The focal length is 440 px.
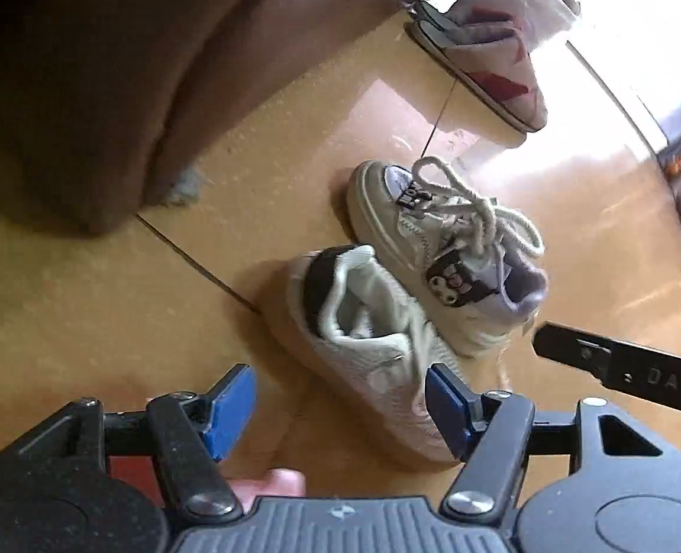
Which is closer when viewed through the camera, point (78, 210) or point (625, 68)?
point (78, 210)

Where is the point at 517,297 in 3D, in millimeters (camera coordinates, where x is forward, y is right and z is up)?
(287, 121, -15)

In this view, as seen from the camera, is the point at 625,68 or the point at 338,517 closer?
the point at 338,517

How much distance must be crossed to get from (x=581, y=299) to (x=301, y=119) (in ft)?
1.300

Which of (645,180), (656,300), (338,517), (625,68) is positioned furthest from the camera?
(625,68)

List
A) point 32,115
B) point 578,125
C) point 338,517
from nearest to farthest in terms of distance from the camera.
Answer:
1. point 338,517
2. point 32,115
3. point 578,125

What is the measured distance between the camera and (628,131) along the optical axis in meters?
1.412

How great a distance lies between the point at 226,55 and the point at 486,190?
365mm

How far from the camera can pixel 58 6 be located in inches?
3.87

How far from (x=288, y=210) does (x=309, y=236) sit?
0.022 m

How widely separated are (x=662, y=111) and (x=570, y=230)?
5.707 feet

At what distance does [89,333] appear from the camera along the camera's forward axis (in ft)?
0.622

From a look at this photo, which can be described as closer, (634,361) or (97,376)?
(634,361)

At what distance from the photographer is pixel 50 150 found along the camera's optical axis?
0.497ft

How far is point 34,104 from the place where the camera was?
0.130 metres

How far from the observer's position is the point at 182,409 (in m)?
0.092

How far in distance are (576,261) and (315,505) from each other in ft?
1.864

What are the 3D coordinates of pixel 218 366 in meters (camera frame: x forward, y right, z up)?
(0.221, -0.063, -0.047)

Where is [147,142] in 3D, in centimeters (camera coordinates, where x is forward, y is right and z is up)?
(16.1, -7.8, 5.4)

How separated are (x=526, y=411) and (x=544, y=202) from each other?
522 millimetres

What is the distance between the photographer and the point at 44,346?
174mm

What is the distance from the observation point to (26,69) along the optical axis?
117mm

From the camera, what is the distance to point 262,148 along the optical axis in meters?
0.301
